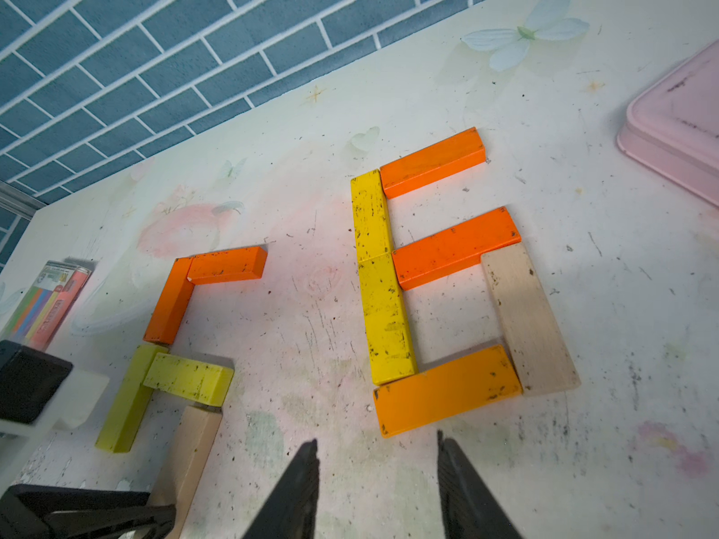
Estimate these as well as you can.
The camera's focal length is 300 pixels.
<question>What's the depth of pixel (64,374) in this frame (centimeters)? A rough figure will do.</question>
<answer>From the viewpoint of this photo, pixel (64,374) is 17 cm away.</answer>
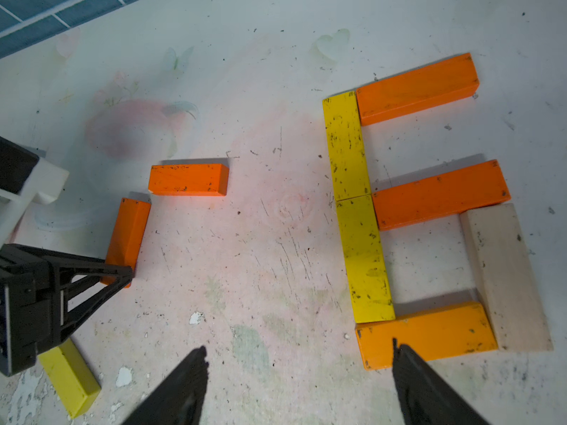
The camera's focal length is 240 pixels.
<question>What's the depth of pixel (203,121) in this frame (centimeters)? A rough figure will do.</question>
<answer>From the viewpoint of this photo, pixel (203,121) is 28 cm away.</answer>
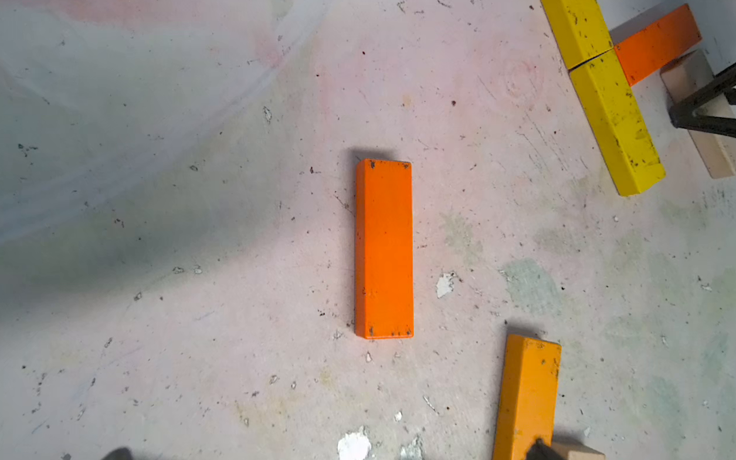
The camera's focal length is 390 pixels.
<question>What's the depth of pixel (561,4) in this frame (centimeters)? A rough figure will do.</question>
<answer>From the viewpoint of this photo, pixel (561,4) is 27 cm away.</answer>
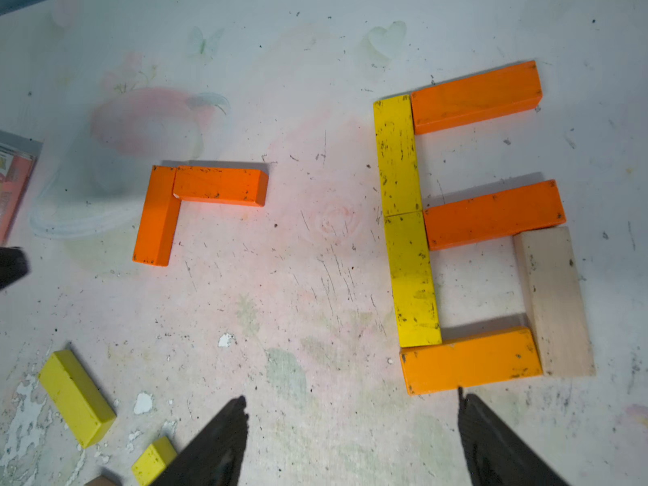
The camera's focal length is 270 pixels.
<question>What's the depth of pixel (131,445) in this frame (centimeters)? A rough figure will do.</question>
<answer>From the viewpoint of this photo, pixel (131,445) is 26 cm away.</answer>
